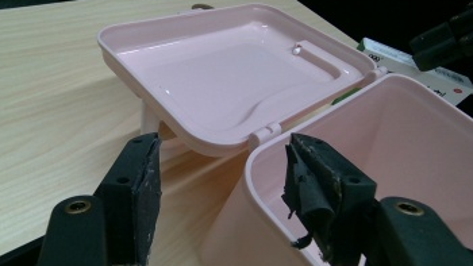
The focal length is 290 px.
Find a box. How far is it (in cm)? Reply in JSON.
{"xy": [449, 84], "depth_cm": 35.5}
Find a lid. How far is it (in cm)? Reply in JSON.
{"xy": [233, 69], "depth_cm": 27.2}
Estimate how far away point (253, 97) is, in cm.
24.2
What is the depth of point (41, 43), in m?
0.365
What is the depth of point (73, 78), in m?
0.339
